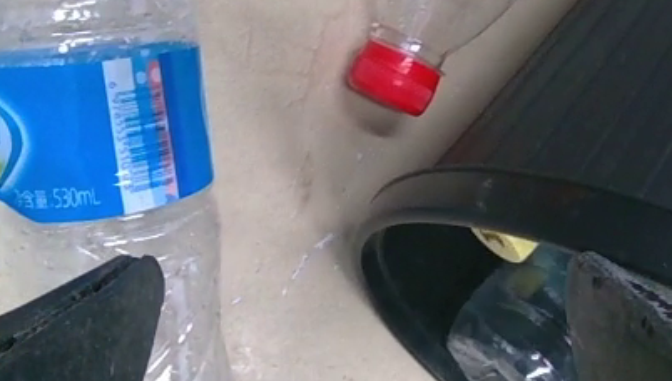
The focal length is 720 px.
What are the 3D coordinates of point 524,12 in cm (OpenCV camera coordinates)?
(8.7, -8.2, 32.3)

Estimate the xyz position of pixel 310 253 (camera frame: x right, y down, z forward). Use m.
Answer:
(-0.009, 0.024, 0.288)

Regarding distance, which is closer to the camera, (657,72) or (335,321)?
(657,72)

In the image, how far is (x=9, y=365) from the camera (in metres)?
0.10

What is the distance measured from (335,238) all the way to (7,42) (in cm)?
15.1

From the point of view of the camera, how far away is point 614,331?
11.5 centimetres

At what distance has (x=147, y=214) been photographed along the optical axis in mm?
188

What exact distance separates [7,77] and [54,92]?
0.01 metres

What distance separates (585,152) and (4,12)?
143mm

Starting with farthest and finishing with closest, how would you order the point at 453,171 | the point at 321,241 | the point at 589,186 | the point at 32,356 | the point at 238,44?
the point at 321,241
the point at 238,44
the point at 453,171
the point at 589,186
the point at 32,356

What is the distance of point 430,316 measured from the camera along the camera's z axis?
306mm

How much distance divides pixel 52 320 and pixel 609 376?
88 millimetres

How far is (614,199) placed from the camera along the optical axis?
0.16 m

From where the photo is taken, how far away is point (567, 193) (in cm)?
16.7

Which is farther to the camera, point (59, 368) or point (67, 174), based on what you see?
point (67, 174)

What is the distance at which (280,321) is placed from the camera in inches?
11.30

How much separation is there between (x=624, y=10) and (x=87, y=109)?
0.15m

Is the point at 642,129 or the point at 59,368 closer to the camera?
the point at 59,368

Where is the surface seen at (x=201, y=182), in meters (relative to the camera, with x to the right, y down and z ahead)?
(-0.036, -0.002, 0.199)

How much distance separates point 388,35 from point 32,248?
0.446 feet

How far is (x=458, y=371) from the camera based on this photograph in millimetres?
310

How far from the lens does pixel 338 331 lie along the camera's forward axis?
0.30m

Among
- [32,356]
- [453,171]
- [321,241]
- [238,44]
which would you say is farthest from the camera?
[321,241]
